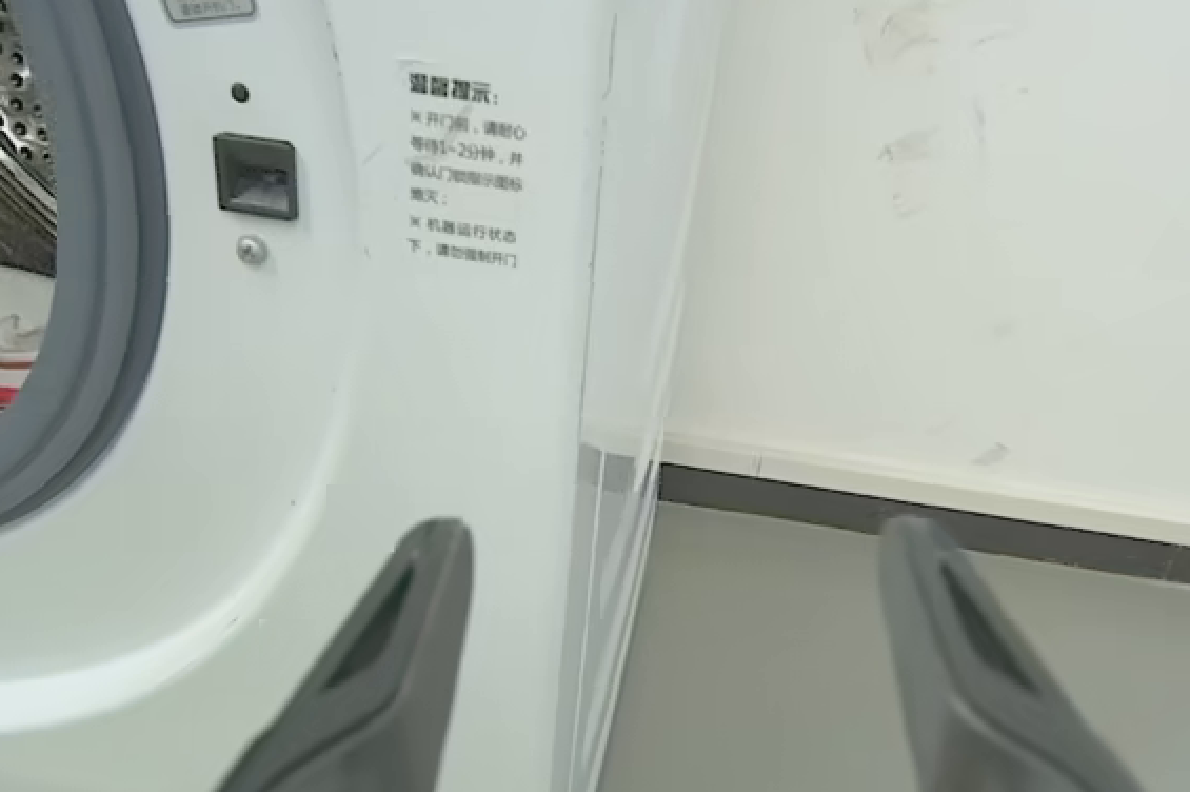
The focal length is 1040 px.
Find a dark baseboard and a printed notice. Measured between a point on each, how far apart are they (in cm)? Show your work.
Dark baseboard: at (706, 487), depth ~ 102.7 cm
Printed notice: at (470, 146), depth ~ 26.1 cm
Gap in the image plane ~ 12.6 cm
Depth gap = 102.7 - 26.1 = 76.6 cm
Total distance = sqrt(gap in the image plane**2 + depth gap**2) = sqrt(12.6**2 + 76.6**2) = 77.6 cm
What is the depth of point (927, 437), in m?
0.952
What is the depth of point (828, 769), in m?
0.765
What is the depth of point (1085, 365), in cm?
89.2
